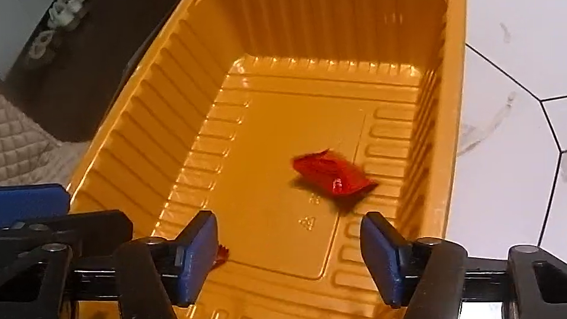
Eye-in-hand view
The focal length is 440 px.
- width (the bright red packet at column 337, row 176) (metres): 0.024
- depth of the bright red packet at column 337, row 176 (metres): 0.264
